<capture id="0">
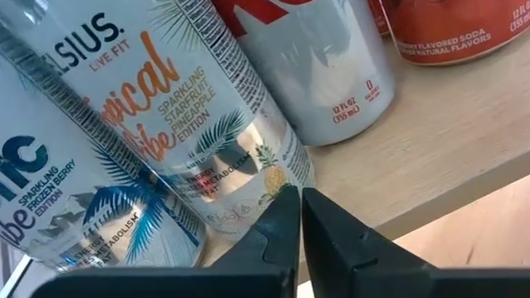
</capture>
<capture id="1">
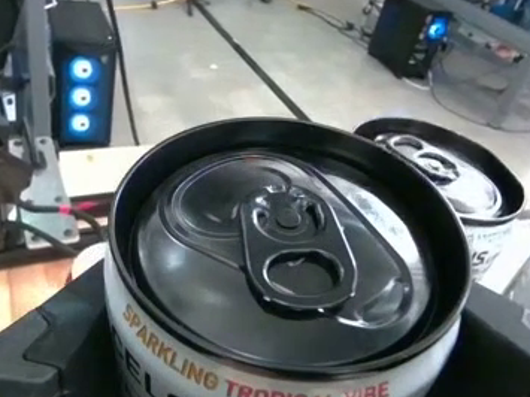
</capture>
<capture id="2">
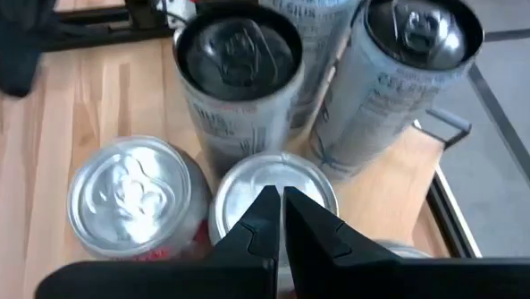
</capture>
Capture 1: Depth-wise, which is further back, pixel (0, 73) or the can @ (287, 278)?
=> pixel (0, 73)
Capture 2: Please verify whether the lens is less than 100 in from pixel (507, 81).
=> Yes.
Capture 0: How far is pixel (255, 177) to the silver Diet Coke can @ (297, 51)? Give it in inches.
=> 2.0
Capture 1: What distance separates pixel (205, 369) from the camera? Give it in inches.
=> 2.5
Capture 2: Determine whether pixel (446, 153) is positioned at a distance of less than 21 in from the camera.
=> No.
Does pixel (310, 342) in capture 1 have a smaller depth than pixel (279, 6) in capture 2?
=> Yes.
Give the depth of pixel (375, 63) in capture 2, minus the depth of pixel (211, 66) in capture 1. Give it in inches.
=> -104.8
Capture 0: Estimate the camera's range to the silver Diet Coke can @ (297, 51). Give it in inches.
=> 4.9
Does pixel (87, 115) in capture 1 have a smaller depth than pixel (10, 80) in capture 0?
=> No.
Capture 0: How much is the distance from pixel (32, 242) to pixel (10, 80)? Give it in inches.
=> 2.1
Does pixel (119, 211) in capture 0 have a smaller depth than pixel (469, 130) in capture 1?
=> Yes.
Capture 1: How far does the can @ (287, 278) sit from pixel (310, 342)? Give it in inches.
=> 0.4
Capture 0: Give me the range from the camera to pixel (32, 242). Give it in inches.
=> 4.4
